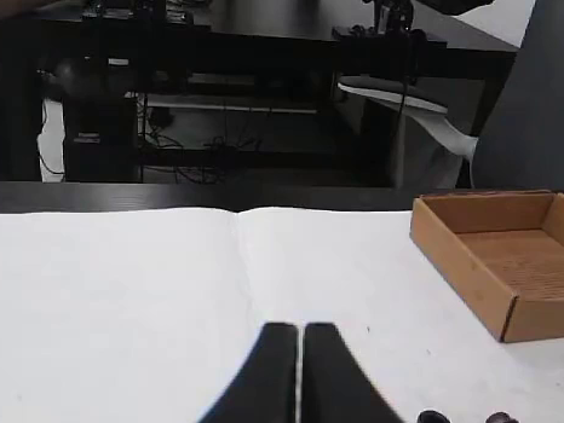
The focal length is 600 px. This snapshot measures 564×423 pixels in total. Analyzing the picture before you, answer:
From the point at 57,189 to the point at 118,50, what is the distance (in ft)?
2.321

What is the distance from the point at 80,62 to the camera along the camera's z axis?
49.14 inches

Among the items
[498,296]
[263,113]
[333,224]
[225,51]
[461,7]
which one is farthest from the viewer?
[263,113]

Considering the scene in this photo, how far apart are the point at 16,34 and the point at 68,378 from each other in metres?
0.990

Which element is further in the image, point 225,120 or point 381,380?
point 225,120

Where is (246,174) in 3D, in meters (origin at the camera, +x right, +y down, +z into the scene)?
(-0.130, -0.135, 2.173)

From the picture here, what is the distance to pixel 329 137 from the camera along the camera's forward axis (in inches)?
104.80

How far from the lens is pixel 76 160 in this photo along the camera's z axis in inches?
59.05

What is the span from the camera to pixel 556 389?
0.374m

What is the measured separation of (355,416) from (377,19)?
1.349 meters

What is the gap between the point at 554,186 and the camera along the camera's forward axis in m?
1.033

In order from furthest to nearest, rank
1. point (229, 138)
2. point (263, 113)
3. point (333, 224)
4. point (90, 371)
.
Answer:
point (263, 113), point (229, 138), point (333, 224), point (90, 371)

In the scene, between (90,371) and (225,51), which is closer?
(90,371)

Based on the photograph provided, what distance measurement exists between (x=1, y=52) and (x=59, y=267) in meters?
0.880

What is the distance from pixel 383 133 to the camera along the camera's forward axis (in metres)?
2.238

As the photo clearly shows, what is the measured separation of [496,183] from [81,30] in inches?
34.25

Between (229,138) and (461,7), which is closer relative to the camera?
(461,7)

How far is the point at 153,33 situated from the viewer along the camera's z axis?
1.193 metres

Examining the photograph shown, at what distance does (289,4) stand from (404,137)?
66.1 cm

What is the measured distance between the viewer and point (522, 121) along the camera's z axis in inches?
45.30

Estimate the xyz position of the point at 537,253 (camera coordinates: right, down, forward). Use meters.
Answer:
(0.228, 0.037, 0.532)

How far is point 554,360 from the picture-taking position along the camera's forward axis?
40.0 cm

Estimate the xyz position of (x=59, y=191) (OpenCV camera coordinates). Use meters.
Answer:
(-0.206, -0.019, 0.563)
